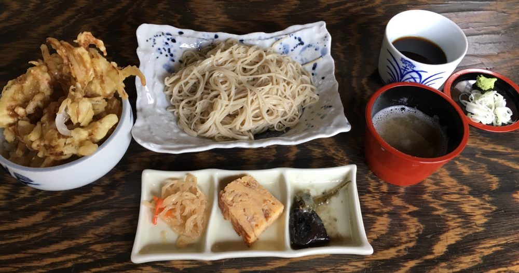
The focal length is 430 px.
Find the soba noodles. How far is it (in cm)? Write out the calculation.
Location: (237, 91)
Edge pixels: (166, 93), (315, 89)
Apparent size = √((315 - 166)² + (93 - 89)²) = 149 px
True size ≈ 16.1 cm
Distance from the camera = focal length × true size / apparent size = 430 × 16.1 / 149 = 46.5 cm
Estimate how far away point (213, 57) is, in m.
0.470
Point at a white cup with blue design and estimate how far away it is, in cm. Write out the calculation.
Location: (421, 48)
Edge pixels: (378, 59), (465, 37)
Apparent size = √((465 - 378)² + (59 - 37)²) = 90 px
True size ≈ 9.7 cm
Distance from the camera = focal length × true size / apparent size = 430 × 9.7 / 90 = 46.3 cm
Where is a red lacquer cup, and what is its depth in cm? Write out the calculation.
Location: (403, 161)
Edge pixels: (378, 176), (443, 94)
Apparent size = √((443 - 378)² + (176 - 94)²) = 105 px
True size ≈ 9.6 cm
Distance from the camera = focal length × true size / apparent size = 430 × 9.6 / 105 = 39.3 cm
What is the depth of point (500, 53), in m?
0.519
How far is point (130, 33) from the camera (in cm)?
52.6
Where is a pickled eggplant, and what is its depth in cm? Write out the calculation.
Location: (309, 219)
Edge pixels: (298, 248), (343, 181)
Apparent size = √((343 - 298)² + (248 - 181)²) = 81 px
True size ≈ 6.9 cm
Distance from the camera = focal length × true size / apparent size = 430 × 6.9 / 81 = 36.6 cm
